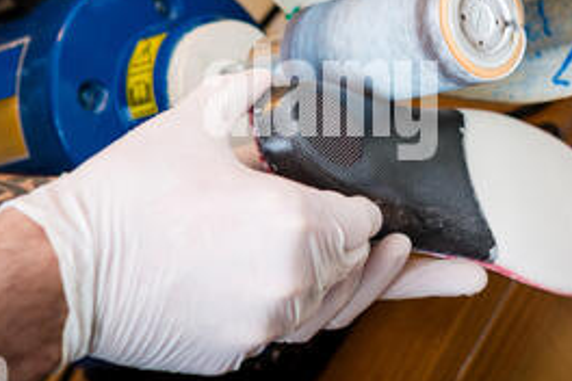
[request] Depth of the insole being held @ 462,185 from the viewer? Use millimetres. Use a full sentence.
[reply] The z-distance from the camera to the insole being held @ 462,185 is 366 mm.
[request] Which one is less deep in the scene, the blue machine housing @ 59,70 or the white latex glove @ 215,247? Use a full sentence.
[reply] In this photo, of the blue machine housing @ 59,70 and the white latex glove @ 215,247, the one closer to the camera is the white latex glove.
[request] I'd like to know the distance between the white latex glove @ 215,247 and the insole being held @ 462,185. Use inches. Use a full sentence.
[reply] The distance separating the white latex glove @ 215,247 and the insole being held @ 462,185 is roughly 5.6 in.
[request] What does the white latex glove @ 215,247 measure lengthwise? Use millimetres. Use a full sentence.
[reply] Physically, the white latex glove @ 215,247 is about 235 mm in length.
